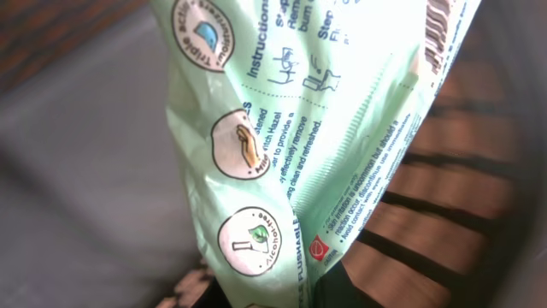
viewer distance to point <270, 57> ... 7.0cm
less depth (point <340, 129> vs point <58, 91>) ... point <340, 129>
camera-to-point <327, 262> distance ... 7.3cm
point <239, 183> depth estimate ... 7.1cm
